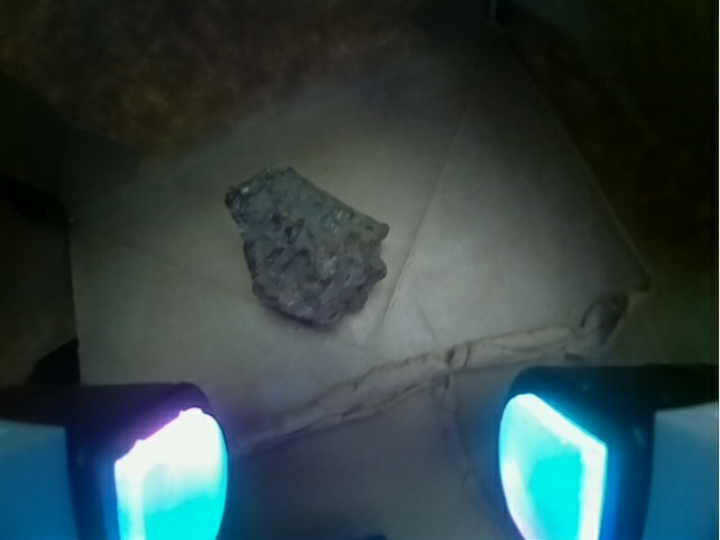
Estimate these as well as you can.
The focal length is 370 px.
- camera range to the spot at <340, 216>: 88 millimetres
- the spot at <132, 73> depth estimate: 97 millimetres
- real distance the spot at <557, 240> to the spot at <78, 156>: 147 millimetres
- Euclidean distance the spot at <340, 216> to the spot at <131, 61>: 72 millimetres
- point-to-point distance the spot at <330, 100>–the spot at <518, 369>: 101 millimetres
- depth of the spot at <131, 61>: 94 millimetres
